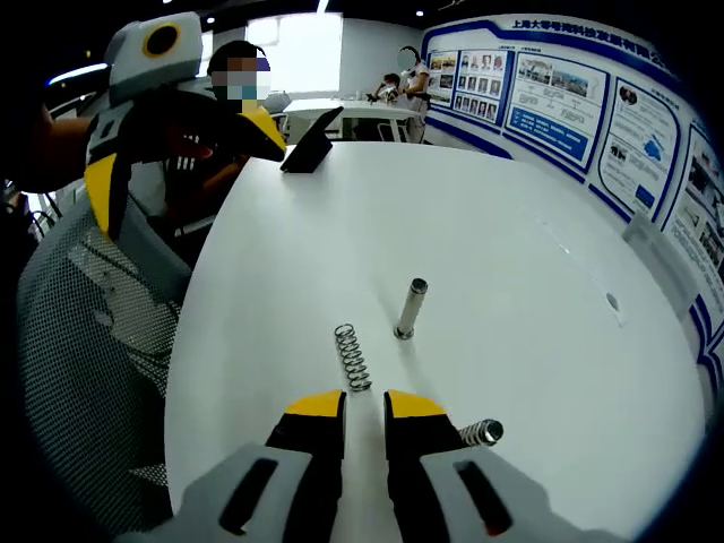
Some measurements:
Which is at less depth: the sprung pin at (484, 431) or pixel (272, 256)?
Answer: the sprung pin at (484, 431)
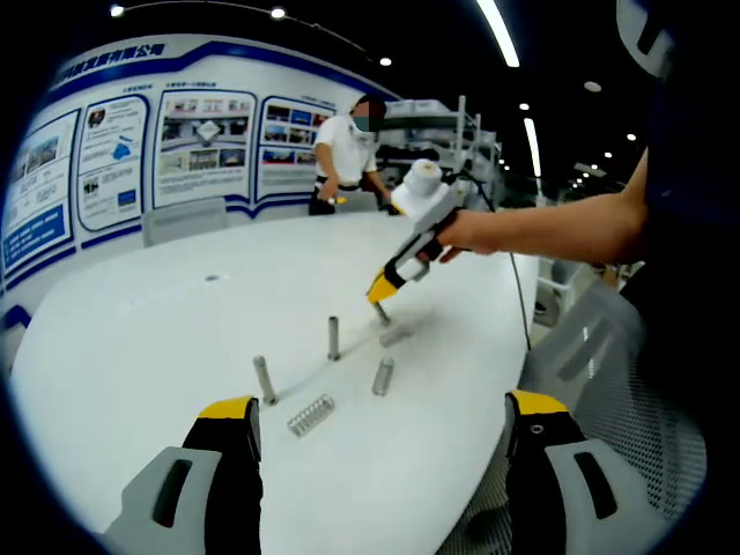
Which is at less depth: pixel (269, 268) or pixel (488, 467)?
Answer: pixel (488, 467)
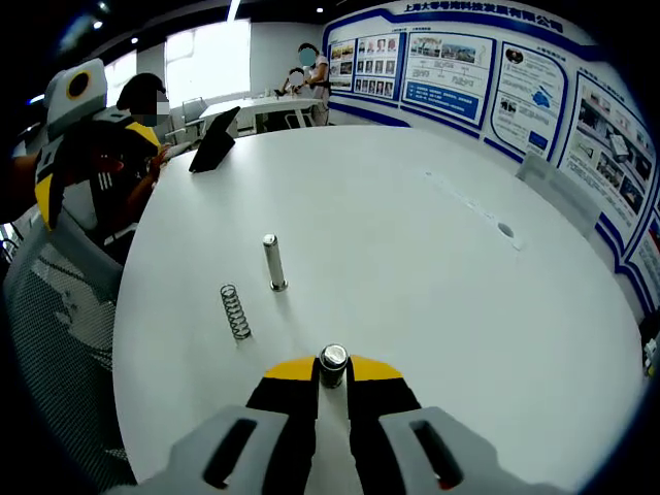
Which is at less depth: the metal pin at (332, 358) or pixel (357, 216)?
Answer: the metal pin at (332, 358)
